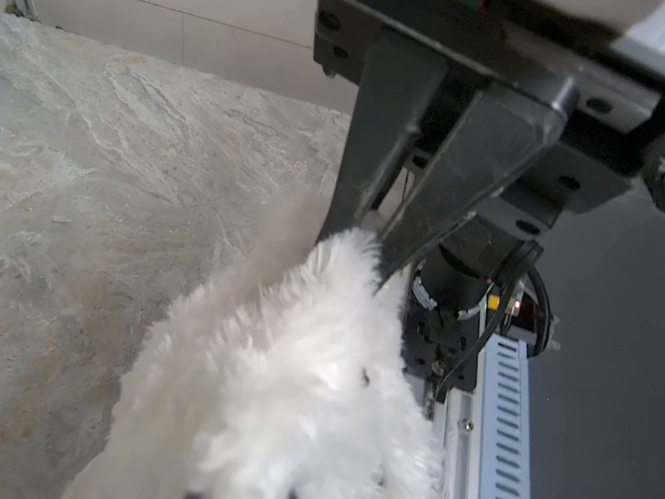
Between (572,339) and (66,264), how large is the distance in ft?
1.727

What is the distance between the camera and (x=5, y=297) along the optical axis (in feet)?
1.354

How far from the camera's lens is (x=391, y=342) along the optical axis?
0.452ft

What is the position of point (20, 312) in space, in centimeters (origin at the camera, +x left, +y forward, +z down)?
(30.1, 41.0, 5.7)

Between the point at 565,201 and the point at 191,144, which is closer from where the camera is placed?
the point at 565,201

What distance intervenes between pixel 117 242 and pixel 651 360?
55.9cm

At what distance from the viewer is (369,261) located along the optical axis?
13.1 centimetres

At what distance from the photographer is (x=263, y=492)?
0.083m

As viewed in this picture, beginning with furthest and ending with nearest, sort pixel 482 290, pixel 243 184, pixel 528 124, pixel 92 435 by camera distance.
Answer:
pixel 243 184
pixel 482 290
pixel 92 435
pixel 528 124

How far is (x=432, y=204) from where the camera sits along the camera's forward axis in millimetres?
131

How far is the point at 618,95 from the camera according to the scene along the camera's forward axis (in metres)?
0.135

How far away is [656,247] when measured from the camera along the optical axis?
661 millimetres

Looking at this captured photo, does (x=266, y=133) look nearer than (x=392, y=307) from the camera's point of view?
No

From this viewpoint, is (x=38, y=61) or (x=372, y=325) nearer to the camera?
(x=372, y=325)

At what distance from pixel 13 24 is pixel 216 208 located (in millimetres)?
505

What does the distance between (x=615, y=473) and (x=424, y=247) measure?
0.433m

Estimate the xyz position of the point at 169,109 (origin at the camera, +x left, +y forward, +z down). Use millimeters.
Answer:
(231, 630, -183)

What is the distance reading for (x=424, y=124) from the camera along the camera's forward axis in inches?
5.82

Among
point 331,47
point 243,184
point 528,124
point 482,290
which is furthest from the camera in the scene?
point 243,184

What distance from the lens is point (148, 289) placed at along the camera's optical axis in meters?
0.459

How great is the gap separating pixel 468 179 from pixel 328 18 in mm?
61

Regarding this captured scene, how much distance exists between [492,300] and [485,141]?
457 mm

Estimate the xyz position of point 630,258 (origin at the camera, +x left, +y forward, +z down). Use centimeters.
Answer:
(-33.8, 63.8, 0.8)
